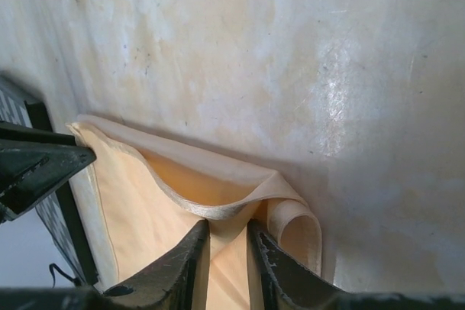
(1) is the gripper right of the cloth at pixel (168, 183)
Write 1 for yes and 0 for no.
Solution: 1
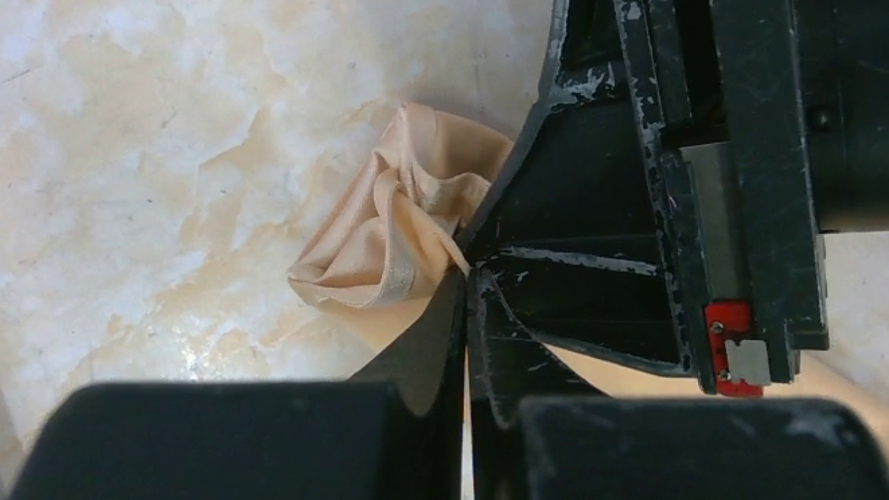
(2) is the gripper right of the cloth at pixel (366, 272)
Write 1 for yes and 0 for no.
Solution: 1
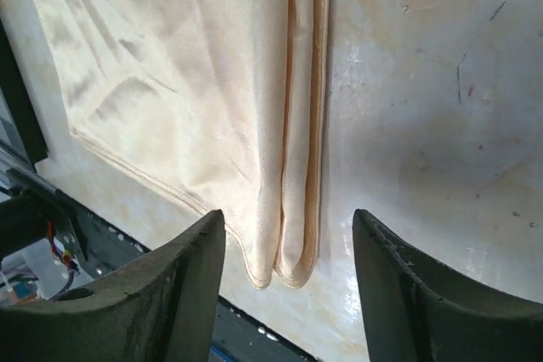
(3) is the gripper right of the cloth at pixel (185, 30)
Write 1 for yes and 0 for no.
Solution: 1
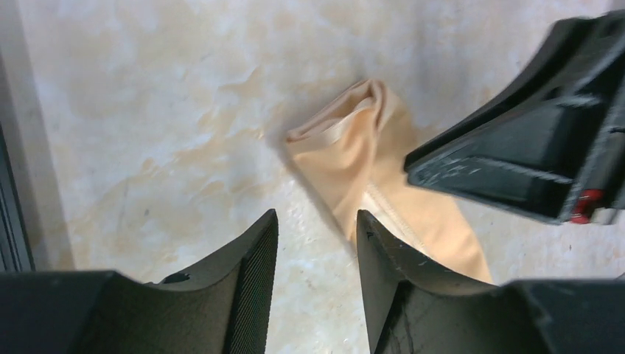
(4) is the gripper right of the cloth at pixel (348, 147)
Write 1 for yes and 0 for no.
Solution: 0
